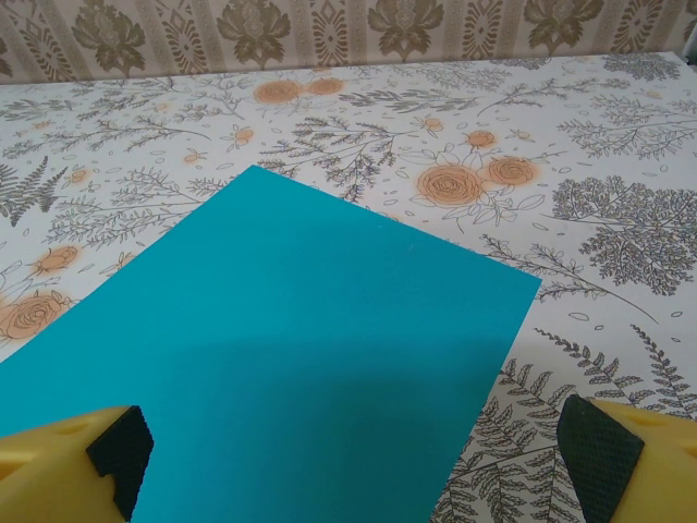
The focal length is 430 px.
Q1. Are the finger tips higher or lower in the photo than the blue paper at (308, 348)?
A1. lower

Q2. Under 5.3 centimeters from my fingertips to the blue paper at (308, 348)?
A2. no

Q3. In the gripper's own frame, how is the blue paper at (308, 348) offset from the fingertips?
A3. 2.0 centimeters to the left, then 4.6 centimeters down, then 9.0 centimeters forward

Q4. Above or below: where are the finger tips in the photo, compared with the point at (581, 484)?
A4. above

